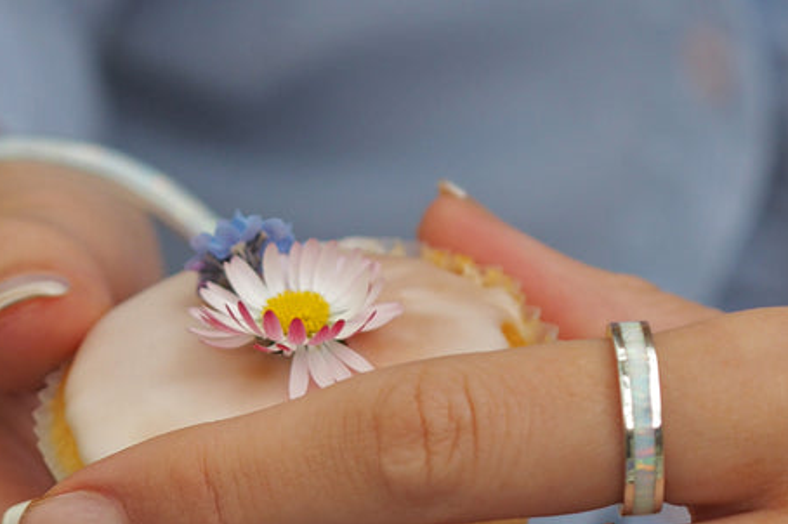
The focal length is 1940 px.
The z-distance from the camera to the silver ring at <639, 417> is 19.8 centimeters.
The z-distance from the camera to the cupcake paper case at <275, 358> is 22.1 centimeters.
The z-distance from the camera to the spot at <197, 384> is 22.0 centimeters.
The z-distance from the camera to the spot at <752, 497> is 20.3 centimeters.
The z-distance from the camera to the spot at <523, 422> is 20.1 centimeters.
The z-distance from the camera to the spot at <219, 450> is 20.4 centimeters.
